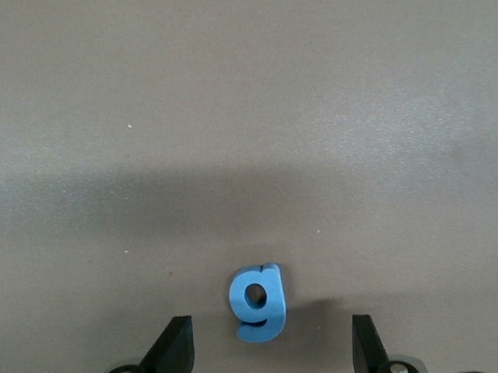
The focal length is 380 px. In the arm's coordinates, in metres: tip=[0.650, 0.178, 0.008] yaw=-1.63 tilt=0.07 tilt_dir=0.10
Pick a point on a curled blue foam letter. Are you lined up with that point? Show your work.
Curled blue foam letter: pixel (262, 318)
Spot straight below the gripper: (272, 324)
Error right in the image ≈ -0.004 m
Error up in the image ≈ 0.003 m
Image right, in the arm's axes = (cos(yaw), sin(yaw)) = (cos(-1.63), sin(-1.63)) = (-0.059, -0.998)
Image up, in the arm's axes = (-sin(yaw), cos(yaw)) = (0.998, -0.059)
Move = error right × image right + error up × image up = -0.004 × (-0.059, -0.998) + 0.003 × (0.998, -0.059) = (0.003, 0.004) m
Target = tip + move = (0.650, 0.178) + (0.003, 0.004) = (0.653, 0.182) m
Distance to move = √(0.003² + 0.004²) = 0.005 m
Lined up (within 0.02 m)? 0.005 < 0.02, so yes
